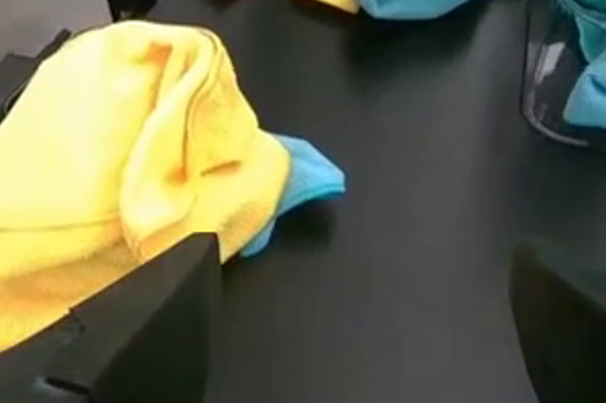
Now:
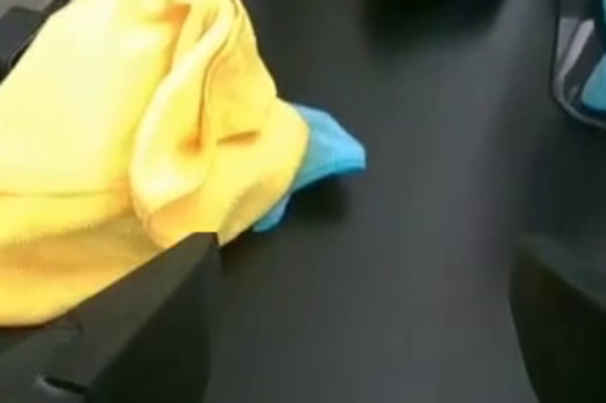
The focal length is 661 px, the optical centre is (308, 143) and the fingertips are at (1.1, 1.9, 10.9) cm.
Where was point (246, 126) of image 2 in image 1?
[229, 157]
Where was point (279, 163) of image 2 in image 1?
[262, 190]
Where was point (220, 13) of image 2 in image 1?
[200, 52]
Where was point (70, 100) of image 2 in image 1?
[62, 140]
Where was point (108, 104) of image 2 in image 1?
[98, 142]
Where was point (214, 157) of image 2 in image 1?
[199, 187]
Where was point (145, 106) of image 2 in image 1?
[133, 142]
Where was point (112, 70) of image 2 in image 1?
[101, 109]
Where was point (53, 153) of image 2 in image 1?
[48, 189]
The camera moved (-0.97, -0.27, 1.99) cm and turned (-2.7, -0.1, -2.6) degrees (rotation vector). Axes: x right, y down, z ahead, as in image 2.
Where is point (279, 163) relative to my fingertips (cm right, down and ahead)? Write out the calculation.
Match in image 1: (262, 190)
Lens distortion: small
Without the rotation = (262, 190) rotated by (2.7, 0.1, 2.6) degrees = (262, 157)
Parallax in x = 262 − 279 = -17 px
Pixels from centre = 262 − 308 = -46 px
Depth = (focal length × move right − pixels from centre × move ahead) / parallax = (661 × (-0.97) − (-46) × 1.99) / (-17) = (-641.17 − (-91.54)) / (-17) = -549.63 / (-17) = 32.3 cm
Right of the camera = (x − centre x) × depth / focal length = (279 − 308) × 32.3 / 661 = -1.4 cm
Down from the camera = (y − centre y) × depth / focal length = (163 − 143) × 32.3 / 661 = 1.0 cm
Offset = (right, down, depth) − fingertips = (-1.4, 1.0, 32.3) − (1.1, 1.9, 10.9) = (-2.5, -0.9, 21.4) cm
Between the fingers? no
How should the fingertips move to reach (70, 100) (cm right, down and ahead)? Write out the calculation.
Match in image 1: (62, 140)
Lens distortion: small
Without the rotation = (62, 140) rotated by (2.7, 0.1, 2.6) degrees = (64, 98)
Parallax in x = 64 − 70 = -6 px, too small to triangulate
Depth ≈ 28.4 cm
Right of the camera = (x − centre x) × depth / focal length = (70 − 308) × 28.4 / 661 = -10.2 cm
Down from the camera = (y − centre y) × depth / focal length = (100 − 143) × 28.4 / 661 = -1.8 cm
Offset = (right, down, depth) − fingertips = (-10.2, -1.8, 28.4) − (1.1, 1.9, 10.9) = (-11.3, -3.7, 17.5) cm
Between the fingers? no
